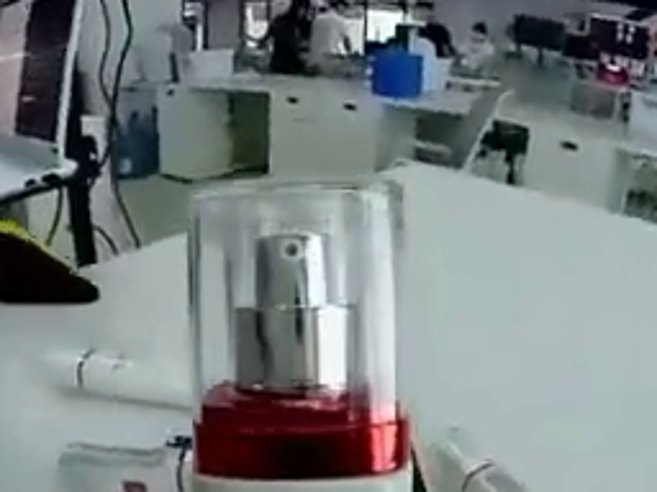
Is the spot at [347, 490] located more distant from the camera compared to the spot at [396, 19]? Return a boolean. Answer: false
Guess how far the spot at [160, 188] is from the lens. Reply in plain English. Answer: 3.71m, roughly.
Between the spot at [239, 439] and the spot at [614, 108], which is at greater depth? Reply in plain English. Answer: Farther: the spot at [614, 108]
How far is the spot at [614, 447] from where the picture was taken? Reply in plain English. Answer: It's 0.36m away.
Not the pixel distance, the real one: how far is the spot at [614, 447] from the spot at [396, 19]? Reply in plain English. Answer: Somewhere around 6.11m.
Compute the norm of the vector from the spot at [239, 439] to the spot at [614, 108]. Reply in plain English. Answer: Close to 4.11m.
